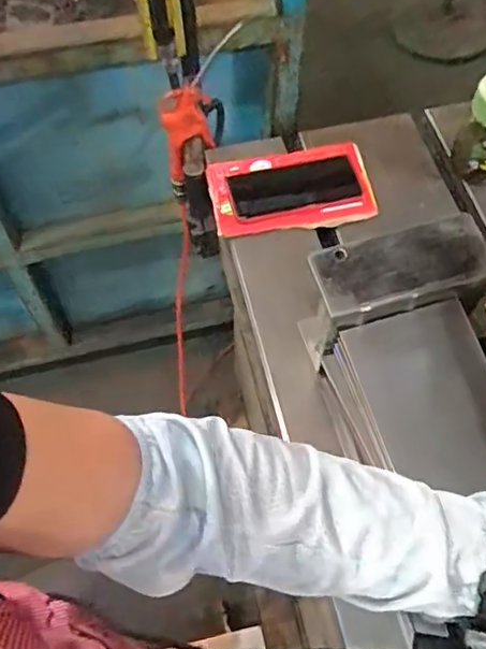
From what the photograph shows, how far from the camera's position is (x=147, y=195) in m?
1.323

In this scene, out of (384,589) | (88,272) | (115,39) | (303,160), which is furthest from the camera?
(88,272)

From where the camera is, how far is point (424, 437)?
61.6cm

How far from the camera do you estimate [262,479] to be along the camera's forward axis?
1.115 ft

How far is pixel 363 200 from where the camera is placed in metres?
0.772

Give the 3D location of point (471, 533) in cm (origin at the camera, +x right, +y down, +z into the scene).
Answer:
(12.6, 11.5, 33.7)

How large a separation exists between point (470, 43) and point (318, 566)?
2.638 meters

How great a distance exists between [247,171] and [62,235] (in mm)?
616

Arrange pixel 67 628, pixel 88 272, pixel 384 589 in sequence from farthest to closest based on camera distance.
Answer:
pixel 88 272
pixel 67 628
pixel 384 589

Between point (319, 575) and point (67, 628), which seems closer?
point (319, 575)

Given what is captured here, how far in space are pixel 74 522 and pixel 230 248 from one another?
0.531 m

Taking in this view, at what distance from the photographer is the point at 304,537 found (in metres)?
0.329

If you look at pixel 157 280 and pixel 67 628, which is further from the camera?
pixel 157 280

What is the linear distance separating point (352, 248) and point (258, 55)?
58.7 centimetres

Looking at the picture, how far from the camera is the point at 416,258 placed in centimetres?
58.6

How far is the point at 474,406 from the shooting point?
0.601 metres

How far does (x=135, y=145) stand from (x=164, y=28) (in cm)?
45.3

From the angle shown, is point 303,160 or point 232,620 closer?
point 303,160

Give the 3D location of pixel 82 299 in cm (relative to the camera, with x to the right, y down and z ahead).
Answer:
(-42.6, -6.6, 164.0)

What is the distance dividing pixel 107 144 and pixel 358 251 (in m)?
0.726

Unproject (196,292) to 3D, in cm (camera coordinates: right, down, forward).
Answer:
(-12.9, -8.7, 173.5)

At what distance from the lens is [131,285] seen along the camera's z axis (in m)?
1.612

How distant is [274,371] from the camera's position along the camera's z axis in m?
0.698
